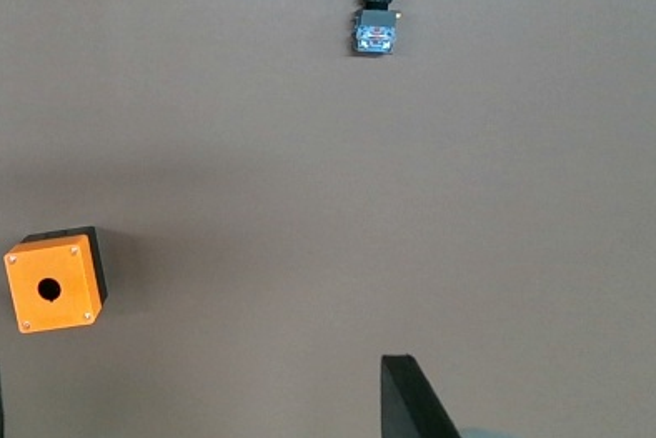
- the orange box width across: 8.5 cm
- the orange box depth estimate: 58.7 cm
